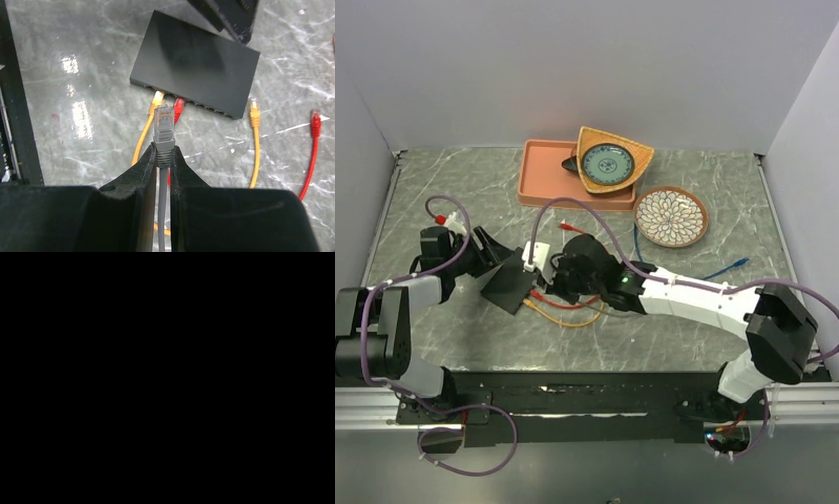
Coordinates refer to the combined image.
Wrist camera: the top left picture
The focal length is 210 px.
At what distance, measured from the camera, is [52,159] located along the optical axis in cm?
26.2

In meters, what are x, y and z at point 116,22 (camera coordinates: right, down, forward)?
(-0.078, -0.143, 0.286)

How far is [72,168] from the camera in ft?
0.87

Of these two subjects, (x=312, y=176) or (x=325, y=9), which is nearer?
(x=312, y=176)

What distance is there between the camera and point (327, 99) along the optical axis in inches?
12.97

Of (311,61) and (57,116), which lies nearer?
(57,116)

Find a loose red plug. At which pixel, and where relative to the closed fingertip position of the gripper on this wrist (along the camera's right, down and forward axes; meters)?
(315,118), offset (0.226, -0.028, 0.163)

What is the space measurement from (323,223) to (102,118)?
365 mm

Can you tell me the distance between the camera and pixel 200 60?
27.4cm

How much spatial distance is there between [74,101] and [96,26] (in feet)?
0.35

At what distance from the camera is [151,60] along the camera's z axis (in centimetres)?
26.5

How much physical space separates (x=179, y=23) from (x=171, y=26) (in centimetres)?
1.2

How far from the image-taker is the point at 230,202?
0.107 feet

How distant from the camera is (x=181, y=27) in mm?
273

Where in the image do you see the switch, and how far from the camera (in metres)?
(196, 63), 0.273 metres

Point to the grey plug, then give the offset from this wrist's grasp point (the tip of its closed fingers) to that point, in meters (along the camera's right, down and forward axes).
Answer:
(163,121), offset (0.001, -0.020, -0.020)

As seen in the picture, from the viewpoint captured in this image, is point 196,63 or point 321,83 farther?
point 321,83

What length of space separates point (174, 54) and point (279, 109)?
0.597ft

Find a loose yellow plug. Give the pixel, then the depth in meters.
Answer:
(255, 113), 0.297 meters

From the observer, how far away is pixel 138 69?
26.2cm

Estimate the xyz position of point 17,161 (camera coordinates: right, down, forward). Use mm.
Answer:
(-194, 46, 256)
